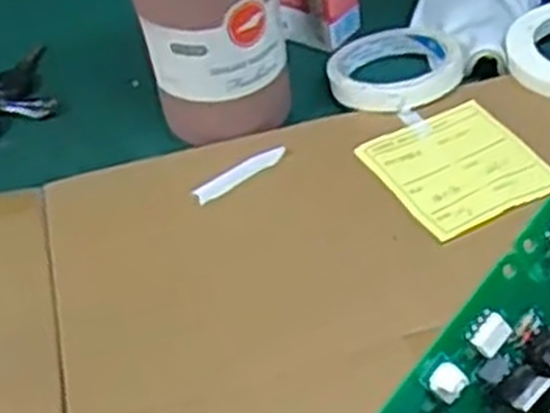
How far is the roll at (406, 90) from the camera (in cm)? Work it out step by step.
Endpoints: (329, 85), (463, 54)
Real size ≈ 9.9 cm
Size in pixels = sqrt((463 - 329)^2 + (85 - 54)^2) = 138 px
Focal length ≈ 930 px
Depth = focal length * real size / size in pixels = 930 * 9.9 / 138 = 66.7 cm
